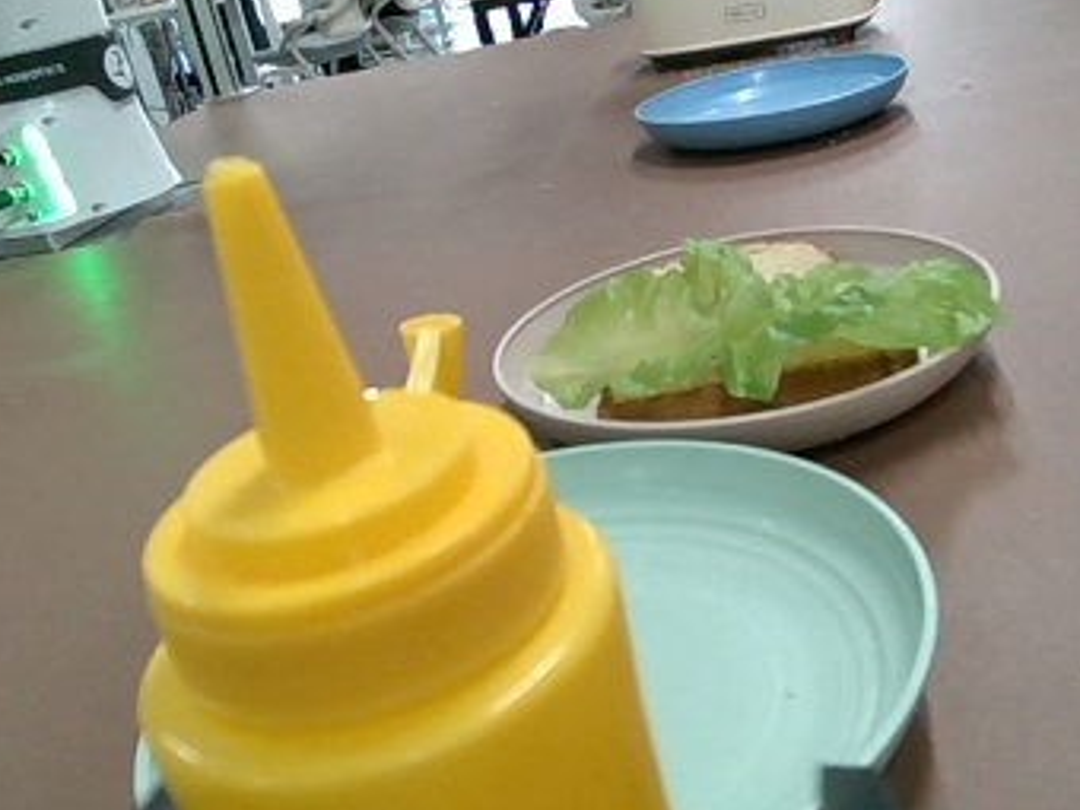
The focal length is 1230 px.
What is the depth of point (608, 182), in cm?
82.8
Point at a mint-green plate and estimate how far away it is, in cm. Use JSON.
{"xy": [783, 617], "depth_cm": 32.6}
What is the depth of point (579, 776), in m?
0.109
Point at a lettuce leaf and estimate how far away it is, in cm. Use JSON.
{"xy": [706, 322], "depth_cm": 44.2}
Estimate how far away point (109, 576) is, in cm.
43.7
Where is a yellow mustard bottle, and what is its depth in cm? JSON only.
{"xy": [395, 719], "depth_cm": 10.0}
